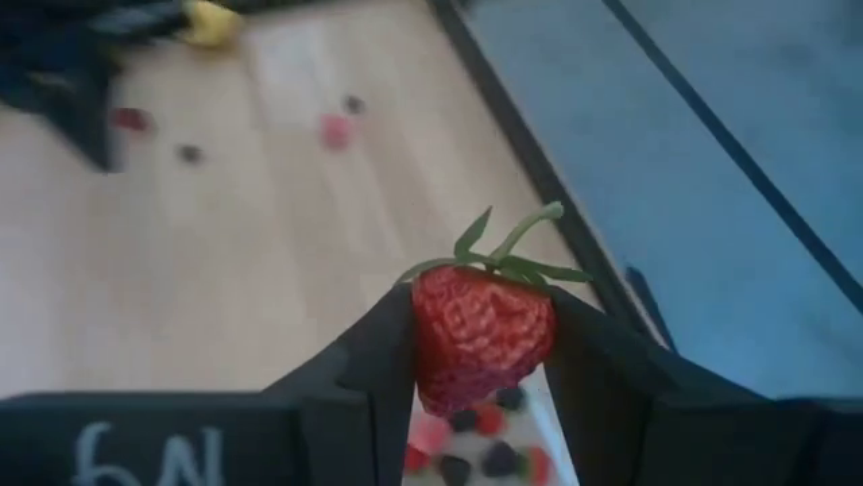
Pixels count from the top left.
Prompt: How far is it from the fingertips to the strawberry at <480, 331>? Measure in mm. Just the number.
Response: 22

